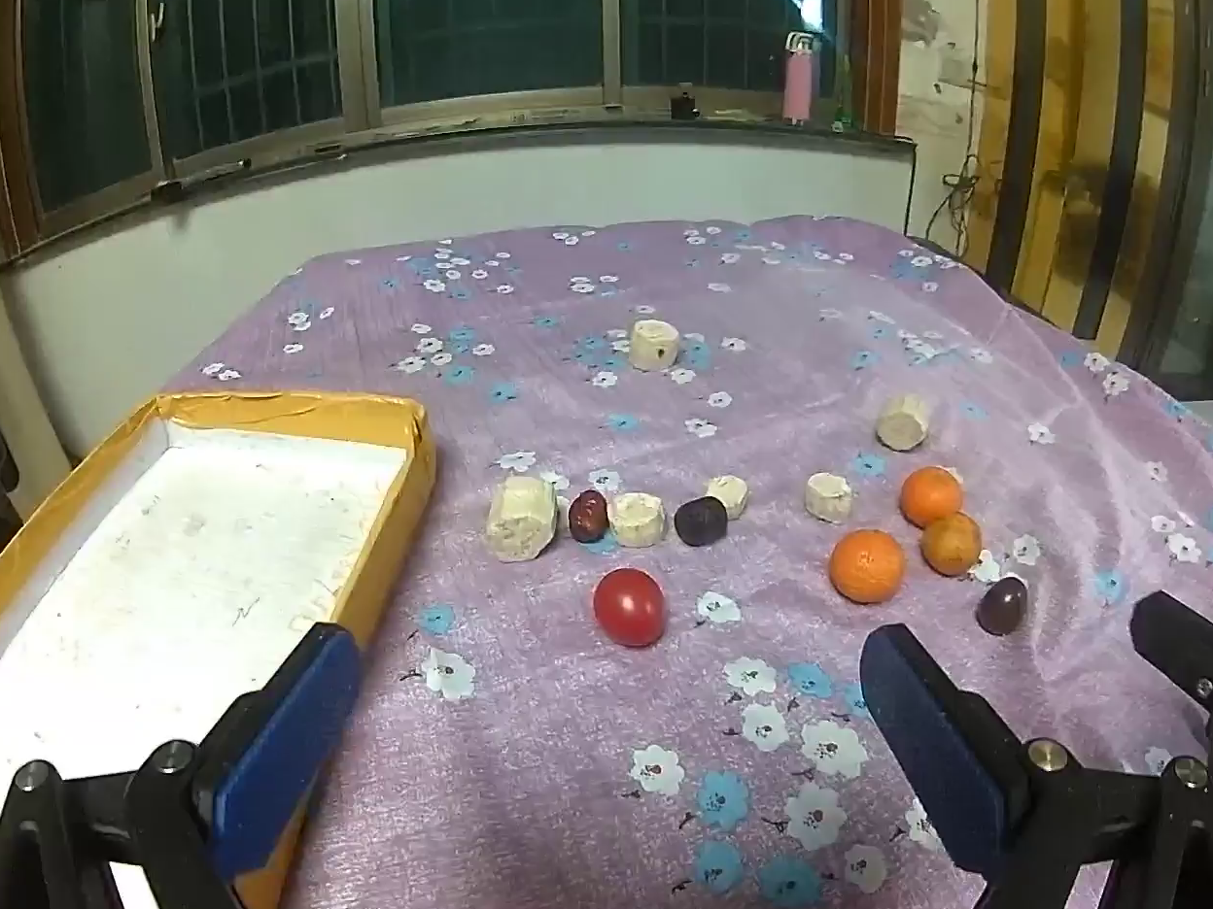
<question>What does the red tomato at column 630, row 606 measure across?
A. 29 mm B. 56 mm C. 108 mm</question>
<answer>A</answer>
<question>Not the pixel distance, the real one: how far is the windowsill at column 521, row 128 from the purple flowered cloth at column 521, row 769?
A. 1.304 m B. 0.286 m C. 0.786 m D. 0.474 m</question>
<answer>A</answer>
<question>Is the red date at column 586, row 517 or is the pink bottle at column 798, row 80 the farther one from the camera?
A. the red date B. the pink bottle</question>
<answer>B</answer>
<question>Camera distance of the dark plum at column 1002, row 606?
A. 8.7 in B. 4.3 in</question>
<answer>A</answer>
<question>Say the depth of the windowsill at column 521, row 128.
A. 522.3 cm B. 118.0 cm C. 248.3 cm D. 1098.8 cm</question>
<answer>B</answer>
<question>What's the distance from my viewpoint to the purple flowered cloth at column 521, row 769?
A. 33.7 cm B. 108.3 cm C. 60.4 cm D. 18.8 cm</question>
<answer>D</answer>
